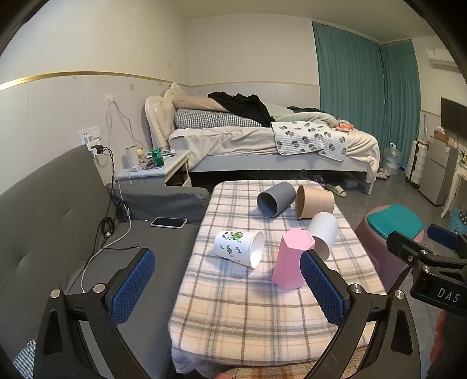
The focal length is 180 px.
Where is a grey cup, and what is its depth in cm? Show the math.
Position in the image: (276, 199)
Edge pixels: (270, 187), (283, 211)
Span in pixels = sqrt((283 - 270)**2 + (211 - 187)**2) = 27 px
Actual span ~ 7.0 cm
Depth = focal length * actual span / span in pixels = 180 * 7.0 / 27 = 46.7 cm
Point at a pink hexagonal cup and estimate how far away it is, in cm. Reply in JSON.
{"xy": [292, 259], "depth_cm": 24.4}
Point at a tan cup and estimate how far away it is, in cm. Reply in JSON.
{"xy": [315, 202], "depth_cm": 39.8}
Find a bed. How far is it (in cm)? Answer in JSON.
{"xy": [263, 140], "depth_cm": 137.1}
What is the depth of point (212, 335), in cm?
21.1
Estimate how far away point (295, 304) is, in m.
0.243
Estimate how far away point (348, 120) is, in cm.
243.1
